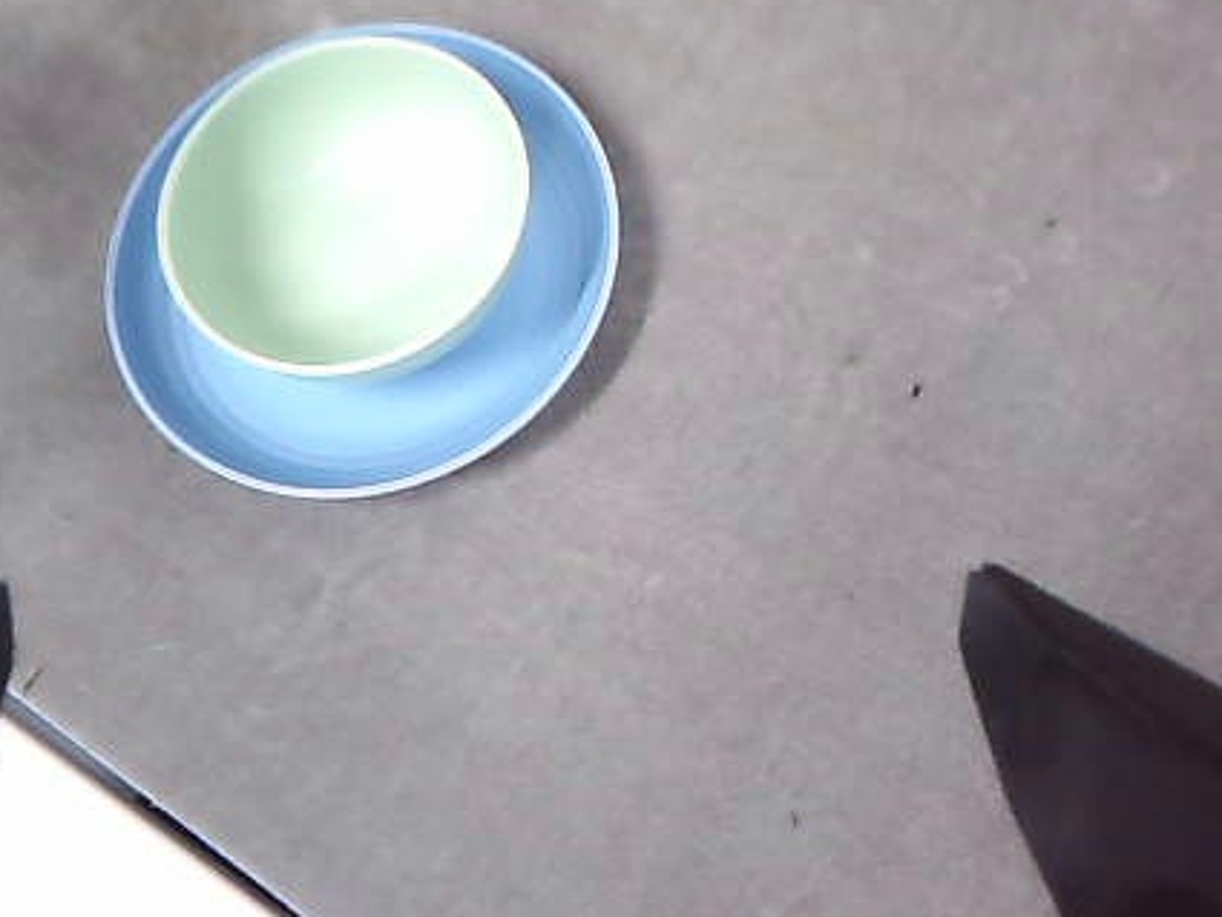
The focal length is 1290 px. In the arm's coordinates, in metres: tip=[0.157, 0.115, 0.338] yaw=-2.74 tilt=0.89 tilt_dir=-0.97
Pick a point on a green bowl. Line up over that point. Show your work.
Green bowl: pixel (343, 202)
Spot straight below the gripper: (723, 882)
Error right in the picture: about -0.128 m
Error up in the picture: about 0.244 m
Picture right, in the arm's axes = (cos(yaw), sin(yaw)) = (cos(-2.74), sin(-2.74)) = (-0.920, -0.391)
Picture up, in the arm's axes = (-sin(yaw), cos(yaw)) = (0.391, -0.920)
Move = error right * picture right + error up * picture up = -0.128 * (-0.920, -0.391) + 0.244 * (0.391, -0.920) = (0.213, -0.174) m
New position = tip + move = (0.157, 0.115) + (0.213, -0.174) = (0.370, -0.059) m
Distance to move = sqrt(0.213^2 + (-0.174)^2) = 0.275 m
Lined up before moving (within 0.02 m)? 0.275 >= 0.02, so no
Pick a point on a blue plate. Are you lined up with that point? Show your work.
Blue plate: pixel (294, 435)
Spot straight below the gripper: (723, 882)
Error right in the picture: about -0.144 m
Error up in the picture: about 0.150 m
Picture right, in the arm's axes = (cos(yaw), sin(yaw)) = (cos(-2.74), sin(-2.74)) = (-0.920, -0.391)
Picture up, in the arm's axes = (-sin(yaw), cos(yaw)) = (0.391, -0.920)
Move = error right * picture right + error up * picture up = -0.144 * (-0.920, -0.391) + 0.150 * (0.391, -0.920) = (0.191, -0.082) m
New position = tip + move = (0.157, 0.115) + (0.191, -0.082) = (0.348, 0.033) m
Distance to move = sqrt(0.191^2 + (-0.082)^2) = 0.208 m
Lined up (within 0.02 m)? 0.208 >= 0.02, so no
